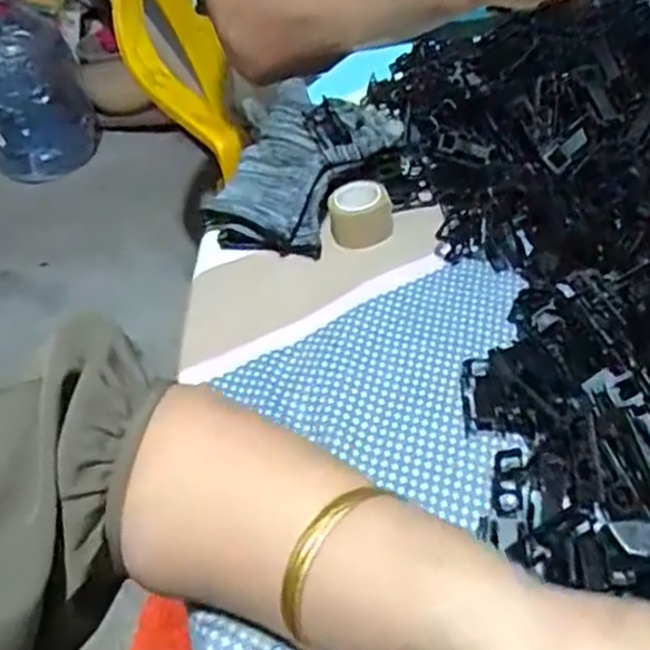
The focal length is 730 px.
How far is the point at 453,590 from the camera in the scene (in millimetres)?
204

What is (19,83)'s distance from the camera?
2028 millimetres

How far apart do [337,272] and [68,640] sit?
0.812 ft

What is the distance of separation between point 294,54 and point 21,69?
1580 millimetres

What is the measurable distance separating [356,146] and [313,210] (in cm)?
5.2

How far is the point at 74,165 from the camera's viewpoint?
2237 millimetres

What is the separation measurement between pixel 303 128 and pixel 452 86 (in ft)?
0.334

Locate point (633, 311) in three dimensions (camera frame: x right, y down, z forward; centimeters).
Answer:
(14.5, -0.6, 33.6)

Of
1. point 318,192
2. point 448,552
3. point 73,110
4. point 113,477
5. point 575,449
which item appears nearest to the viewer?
point 448,552

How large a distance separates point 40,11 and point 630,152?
2429mm

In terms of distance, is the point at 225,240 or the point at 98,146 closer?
the point at 225,240

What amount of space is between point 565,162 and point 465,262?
80 mm

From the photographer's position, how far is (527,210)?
1.341ft

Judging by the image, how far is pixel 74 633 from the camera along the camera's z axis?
0.291 m

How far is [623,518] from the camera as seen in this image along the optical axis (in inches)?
11.06

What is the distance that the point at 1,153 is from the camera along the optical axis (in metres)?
2.225

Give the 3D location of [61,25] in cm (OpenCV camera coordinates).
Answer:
(-86.5, -99.1, 240.4)

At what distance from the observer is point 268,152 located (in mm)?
491

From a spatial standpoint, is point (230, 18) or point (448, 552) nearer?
point (448, 552)

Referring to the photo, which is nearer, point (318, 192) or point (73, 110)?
point (318, 192)

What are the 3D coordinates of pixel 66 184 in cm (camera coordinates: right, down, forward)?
(-77.3, -42.4, 220.9)

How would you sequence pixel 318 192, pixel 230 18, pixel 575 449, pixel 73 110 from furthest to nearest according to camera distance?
1. pixel 73 110
2. pixel 230 18
3. pixel 318 192
4. pixel 575 449

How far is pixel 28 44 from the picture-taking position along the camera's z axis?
6.826ft
